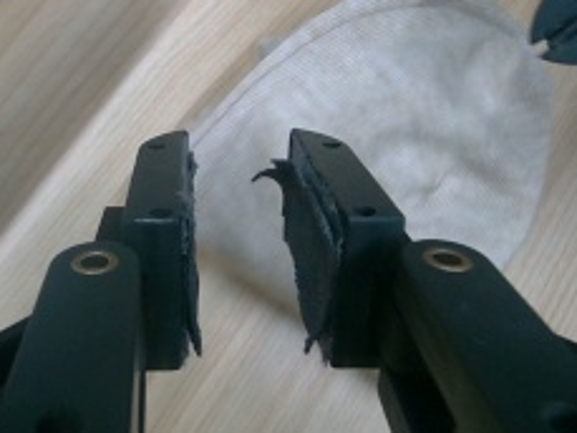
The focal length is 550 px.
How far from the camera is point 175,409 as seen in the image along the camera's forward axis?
0.446ft

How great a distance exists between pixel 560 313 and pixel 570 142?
0.052 m

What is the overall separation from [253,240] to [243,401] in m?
0.041

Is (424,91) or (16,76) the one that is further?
(424,91)

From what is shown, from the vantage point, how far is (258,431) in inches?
5.55

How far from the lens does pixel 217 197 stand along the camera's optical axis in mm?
143

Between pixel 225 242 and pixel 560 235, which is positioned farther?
pixel 560 235

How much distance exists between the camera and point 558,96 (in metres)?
0.182

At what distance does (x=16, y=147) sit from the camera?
0.442 ft

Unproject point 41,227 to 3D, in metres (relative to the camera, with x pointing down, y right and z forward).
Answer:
(0.003, -0.064, 0.134)

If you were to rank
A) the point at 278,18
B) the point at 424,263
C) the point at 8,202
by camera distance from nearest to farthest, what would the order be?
the point at 424,263 → the point at 8,202 → the point at 278,18

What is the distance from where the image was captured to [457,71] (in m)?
0.172

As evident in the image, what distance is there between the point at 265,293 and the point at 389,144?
56mm

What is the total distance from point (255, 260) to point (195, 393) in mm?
37

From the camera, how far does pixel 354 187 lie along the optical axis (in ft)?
0.271

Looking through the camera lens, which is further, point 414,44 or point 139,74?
point 414,44

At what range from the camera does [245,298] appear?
0.477ft

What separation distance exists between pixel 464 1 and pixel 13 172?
14.6cm

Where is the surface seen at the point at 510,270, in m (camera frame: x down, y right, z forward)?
(0.015, 0.062, 0.168)

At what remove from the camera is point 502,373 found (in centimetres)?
5.6

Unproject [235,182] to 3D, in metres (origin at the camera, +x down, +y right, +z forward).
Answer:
(-0.009, -0.015, 0.146)

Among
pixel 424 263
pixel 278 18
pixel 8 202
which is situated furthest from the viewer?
pixel 278 18

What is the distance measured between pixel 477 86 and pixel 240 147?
77 millimetres
